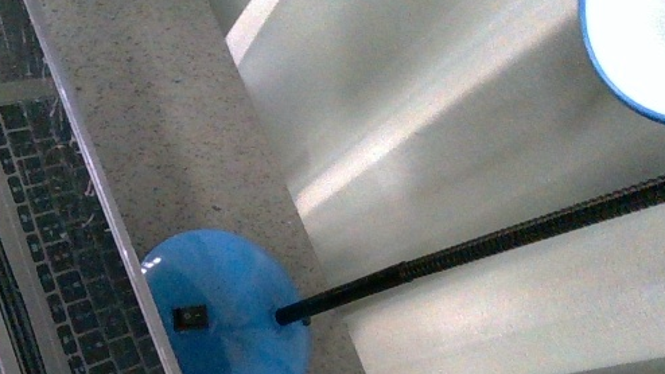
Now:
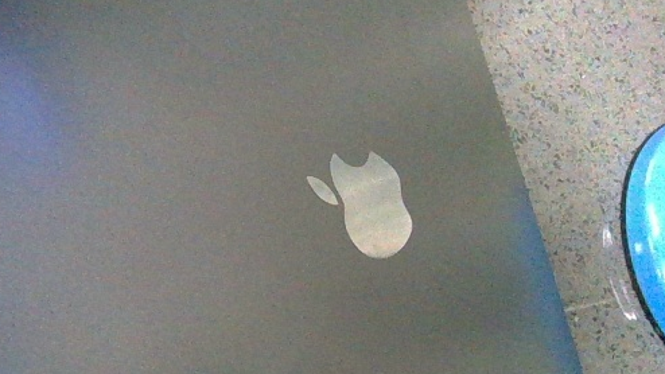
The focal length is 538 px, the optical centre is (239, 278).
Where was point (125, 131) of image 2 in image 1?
out of view
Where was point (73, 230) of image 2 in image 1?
out of view
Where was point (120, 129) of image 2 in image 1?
out of view
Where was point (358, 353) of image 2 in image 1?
out of view
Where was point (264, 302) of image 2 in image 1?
out of view
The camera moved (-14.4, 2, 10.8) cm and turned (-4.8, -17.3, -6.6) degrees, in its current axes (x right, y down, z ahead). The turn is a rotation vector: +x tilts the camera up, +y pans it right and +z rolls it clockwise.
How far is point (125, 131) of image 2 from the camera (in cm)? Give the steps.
Same point in image 1: out of view, so can't triangulate
Depth ≈ 10.6 cm
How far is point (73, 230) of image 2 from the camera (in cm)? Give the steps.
Same point in image 1: out of view, so can't triangulate
Depth ≈ 9.7 cm
